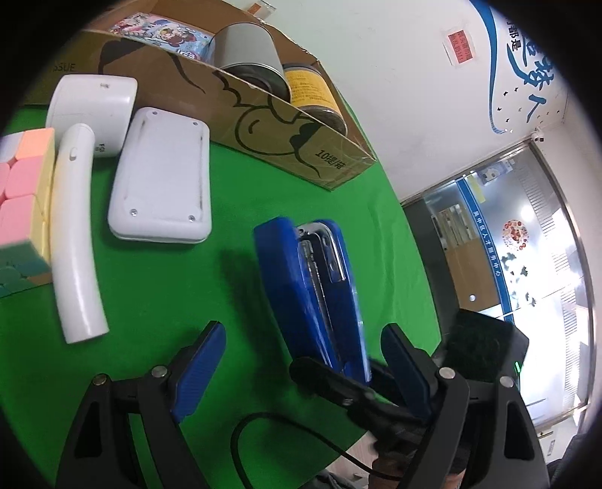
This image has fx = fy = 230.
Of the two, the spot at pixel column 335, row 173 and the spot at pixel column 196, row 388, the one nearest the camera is the spot at pixel column 196, row 388.
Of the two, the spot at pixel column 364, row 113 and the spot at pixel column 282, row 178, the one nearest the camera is the spot at pixel column 282, row 178.
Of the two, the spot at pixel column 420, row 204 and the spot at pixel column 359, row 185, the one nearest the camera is the spot at pixel column 359, row 185.
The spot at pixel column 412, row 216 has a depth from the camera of 2296 millimetres.
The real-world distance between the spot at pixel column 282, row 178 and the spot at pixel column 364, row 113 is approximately 1236 millimetres.
